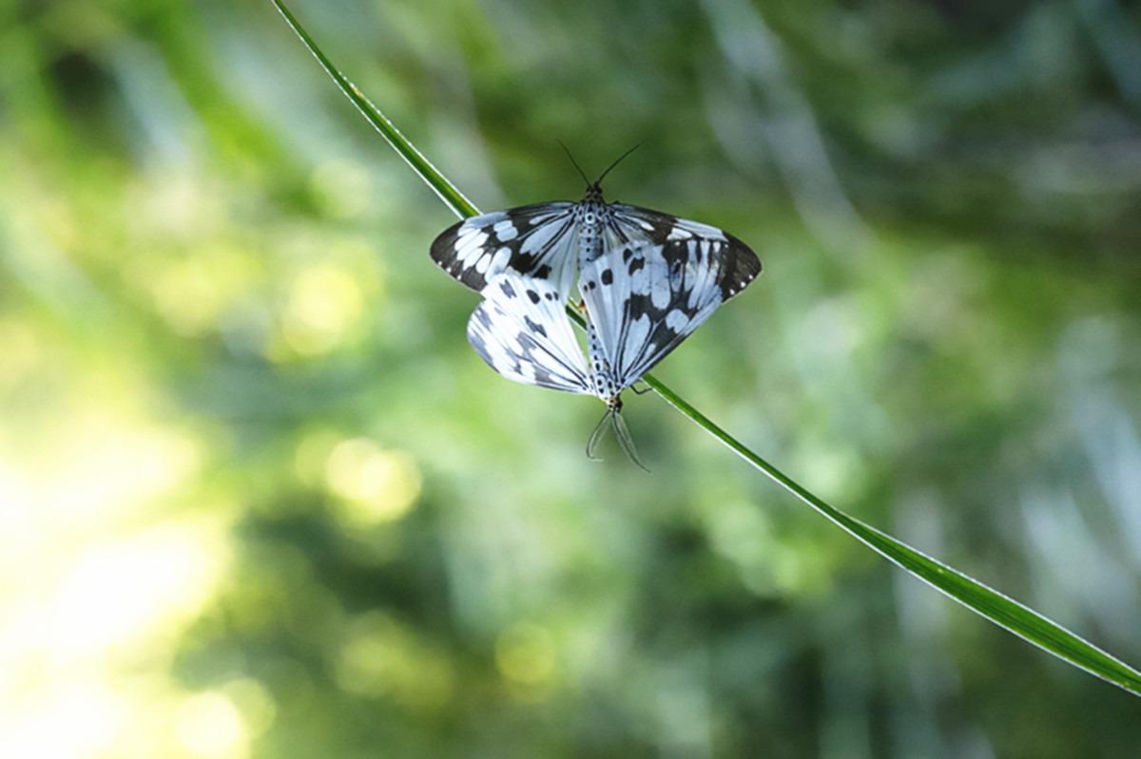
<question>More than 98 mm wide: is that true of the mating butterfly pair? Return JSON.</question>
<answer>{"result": false}</answer>
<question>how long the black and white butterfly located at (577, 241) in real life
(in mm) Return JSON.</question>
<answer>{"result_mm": 49}</answer>
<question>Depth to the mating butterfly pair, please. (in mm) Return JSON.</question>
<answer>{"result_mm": 227}</answer>
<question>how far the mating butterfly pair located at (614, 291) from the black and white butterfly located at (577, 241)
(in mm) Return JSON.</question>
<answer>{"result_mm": 12}</answer>
